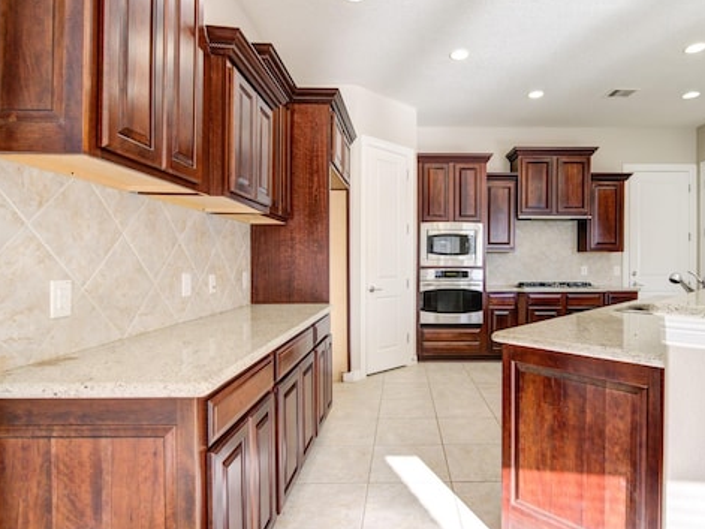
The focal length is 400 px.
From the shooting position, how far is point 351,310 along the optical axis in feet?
13.1

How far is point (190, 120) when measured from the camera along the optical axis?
5.30 ft

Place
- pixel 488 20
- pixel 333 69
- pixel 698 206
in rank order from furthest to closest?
pixel 698 206, pixel 333 69, pixel 488 20

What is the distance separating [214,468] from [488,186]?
4.41 metres

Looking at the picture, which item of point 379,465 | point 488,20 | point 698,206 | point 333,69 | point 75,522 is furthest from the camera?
point 698,206

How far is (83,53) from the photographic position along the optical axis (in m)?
1.11

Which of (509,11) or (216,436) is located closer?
(216,436)

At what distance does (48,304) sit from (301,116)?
202 cm

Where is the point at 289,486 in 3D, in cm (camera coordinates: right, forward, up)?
(-29, 203, -108)

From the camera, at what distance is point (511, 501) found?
161cm

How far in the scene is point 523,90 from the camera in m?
4.02

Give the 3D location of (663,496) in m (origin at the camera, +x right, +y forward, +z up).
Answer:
(0.99, 1.17, -0.74)

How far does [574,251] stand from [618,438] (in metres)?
4.32

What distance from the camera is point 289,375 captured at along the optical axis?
1.97 metres

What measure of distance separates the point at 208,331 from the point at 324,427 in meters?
1.46

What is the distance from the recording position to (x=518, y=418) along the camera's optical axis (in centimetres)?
157

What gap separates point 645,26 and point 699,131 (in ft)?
10.3

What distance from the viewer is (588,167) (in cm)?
459

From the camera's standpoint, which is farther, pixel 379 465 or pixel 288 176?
pixel 288 176

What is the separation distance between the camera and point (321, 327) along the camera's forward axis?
2671mm

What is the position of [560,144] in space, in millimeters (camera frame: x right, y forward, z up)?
(2814, 5111, 1612)

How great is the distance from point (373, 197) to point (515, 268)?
2.28m

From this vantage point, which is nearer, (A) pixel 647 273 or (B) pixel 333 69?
(B) pixel 333 69
